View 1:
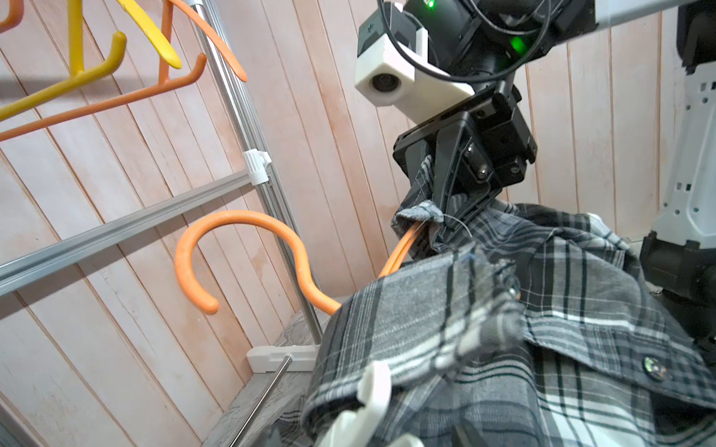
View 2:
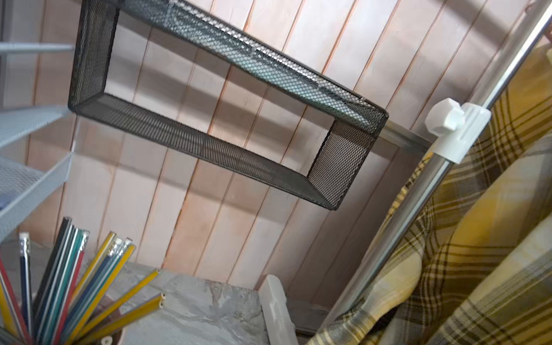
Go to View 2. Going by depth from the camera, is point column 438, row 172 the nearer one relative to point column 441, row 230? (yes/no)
yes
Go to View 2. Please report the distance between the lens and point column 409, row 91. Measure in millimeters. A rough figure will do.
522 mm
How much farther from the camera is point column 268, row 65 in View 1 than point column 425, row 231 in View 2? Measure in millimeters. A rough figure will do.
383 mm
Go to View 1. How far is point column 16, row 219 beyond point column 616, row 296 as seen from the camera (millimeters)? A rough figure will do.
244 mm
